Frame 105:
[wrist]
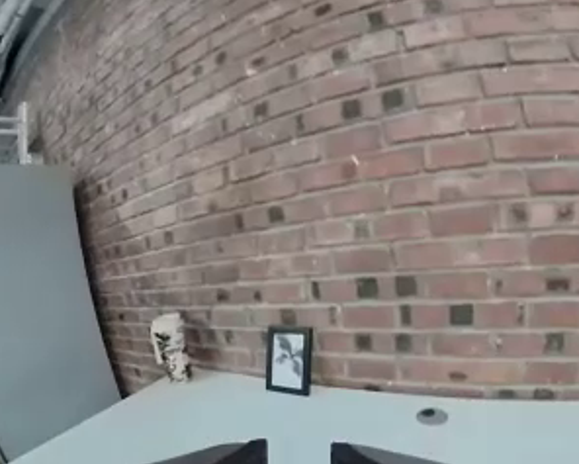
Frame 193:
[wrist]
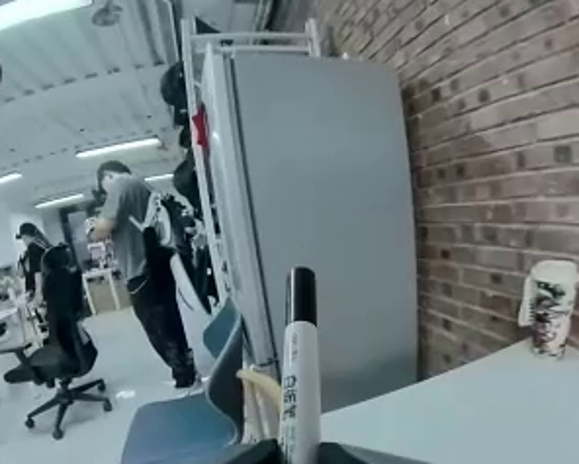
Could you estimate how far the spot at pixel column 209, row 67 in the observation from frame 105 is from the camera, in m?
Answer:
0.692
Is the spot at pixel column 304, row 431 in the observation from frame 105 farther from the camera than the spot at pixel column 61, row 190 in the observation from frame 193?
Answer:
nope
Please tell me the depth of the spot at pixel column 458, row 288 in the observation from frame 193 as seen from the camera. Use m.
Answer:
0.764
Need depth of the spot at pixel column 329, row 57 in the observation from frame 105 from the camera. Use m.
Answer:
0.558
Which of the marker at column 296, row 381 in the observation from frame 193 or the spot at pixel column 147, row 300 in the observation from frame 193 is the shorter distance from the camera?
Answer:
marker at column 296, row 381 in the observation from frame 193
